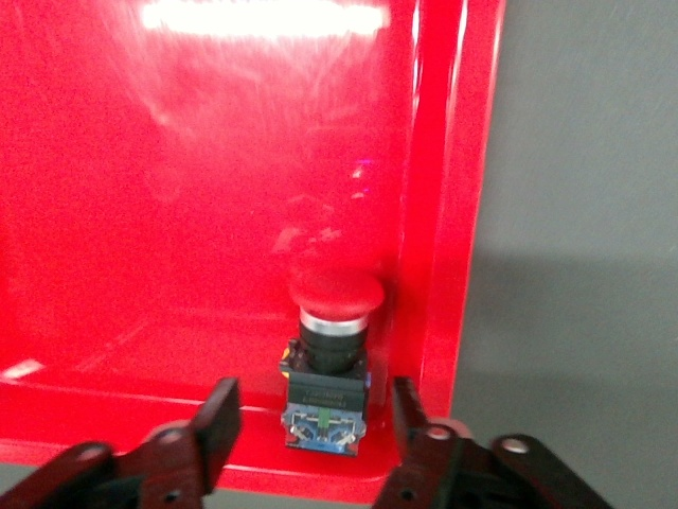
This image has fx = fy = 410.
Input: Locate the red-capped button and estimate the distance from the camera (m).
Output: column 333, row 318, 0.17 metres
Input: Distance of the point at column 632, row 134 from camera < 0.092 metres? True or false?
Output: False.
